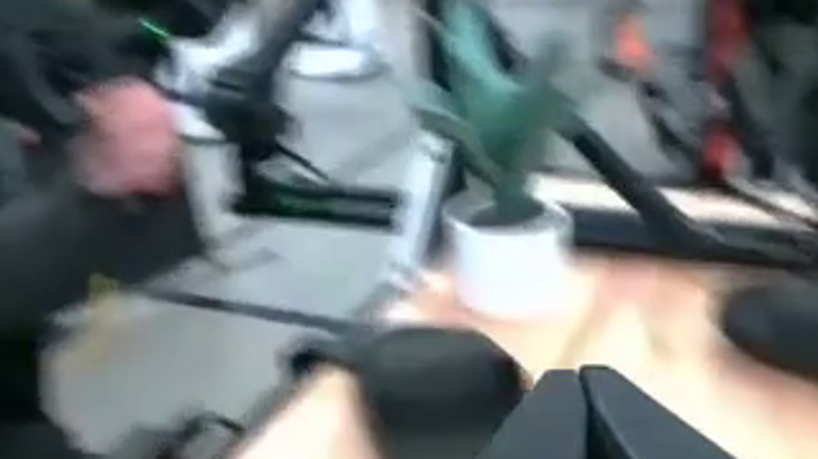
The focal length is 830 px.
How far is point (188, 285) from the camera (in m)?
2.422
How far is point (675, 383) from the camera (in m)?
0.579
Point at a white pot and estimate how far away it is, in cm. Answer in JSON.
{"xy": [511, 260], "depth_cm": 65.4}
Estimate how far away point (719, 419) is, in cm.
54.1
